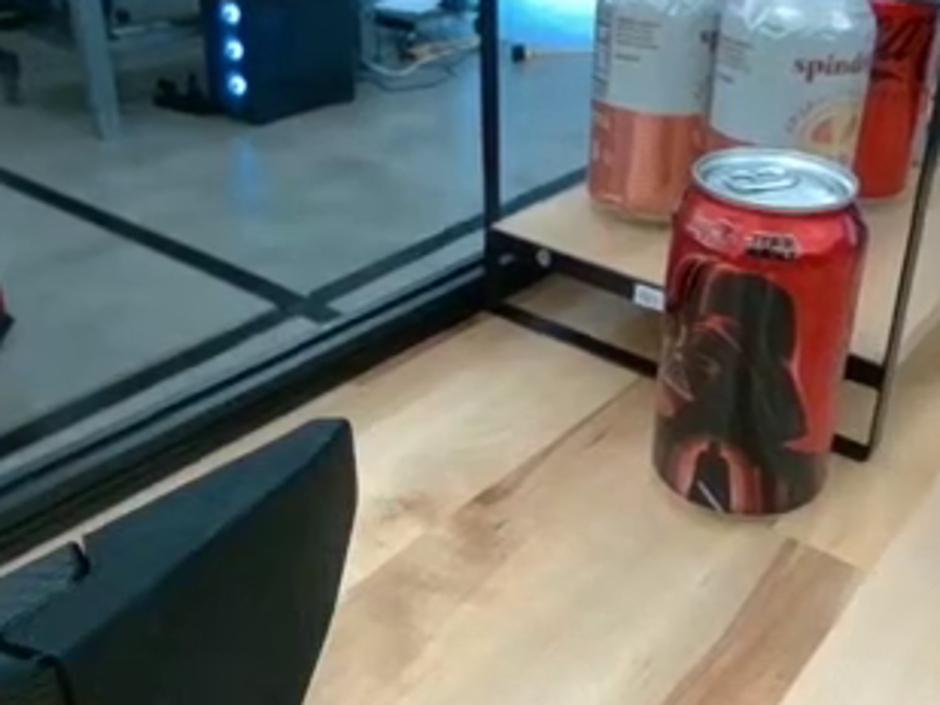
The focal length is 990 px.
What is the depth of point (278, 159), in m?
3.049
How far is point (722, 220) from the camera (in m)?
0.302
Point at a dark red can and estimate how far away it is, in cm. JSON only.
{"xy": [758, 329], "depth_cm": 30.6}
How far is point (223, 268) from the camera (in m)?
2.334
